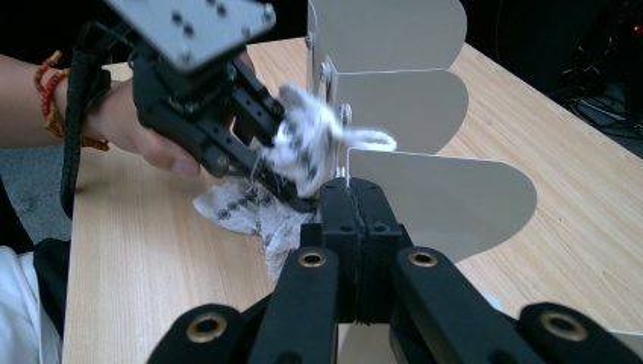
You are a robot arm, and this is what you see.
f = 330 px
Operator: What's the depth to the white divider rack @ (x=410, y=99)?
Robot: roughly 17.6 cm
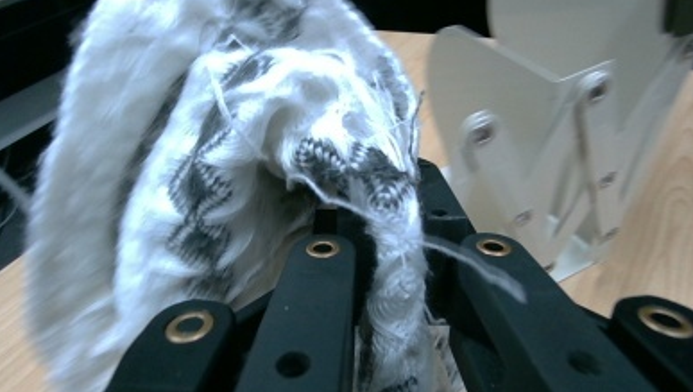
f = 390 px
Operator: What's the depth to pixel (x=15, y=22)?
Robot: roughly 142.5 cm
